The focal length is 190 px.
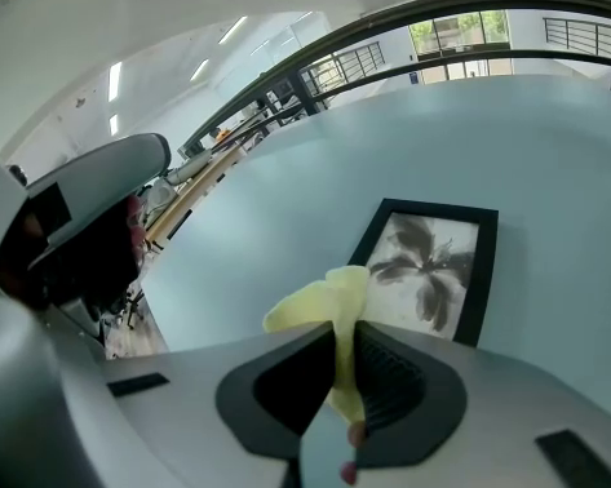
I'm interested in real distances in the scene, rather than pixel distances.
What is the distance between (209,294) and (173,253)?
0.28 meters

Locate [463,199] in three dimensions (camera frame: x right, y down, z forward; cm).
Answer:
(15.6, -4.2, 14.8)

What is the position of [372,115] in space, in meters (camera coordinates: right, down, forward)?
(0.156, -0.317, 0.389)

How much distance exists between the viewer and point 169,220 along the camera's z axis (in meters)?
0.98

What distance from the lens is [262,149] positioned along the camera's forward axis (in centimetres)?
67.6

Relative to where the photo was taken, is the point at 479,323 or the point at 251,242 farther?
the point at 251,242

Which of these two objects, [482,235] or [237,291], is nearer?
[482,235]

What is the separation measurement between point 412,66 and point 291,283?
904 mm

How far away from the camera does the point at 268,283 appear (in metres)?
0.23

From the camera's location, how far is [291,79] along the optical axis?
0.77 meters

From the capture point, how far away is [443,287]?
118mm

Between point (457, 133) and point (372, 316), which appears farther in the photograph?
point (457, 133)

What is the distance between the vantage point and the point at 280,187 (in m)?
0.37

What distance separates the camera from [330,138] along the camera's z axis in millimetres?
411

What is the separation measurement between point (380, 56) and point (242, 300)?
7117mm

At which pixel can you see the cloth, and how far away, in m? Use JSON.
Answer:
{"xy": [327, 298], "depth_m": 0.117}

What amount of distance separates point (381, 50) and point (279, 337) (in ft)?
23.48

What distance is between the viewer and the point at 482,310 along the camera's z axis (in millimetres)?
93
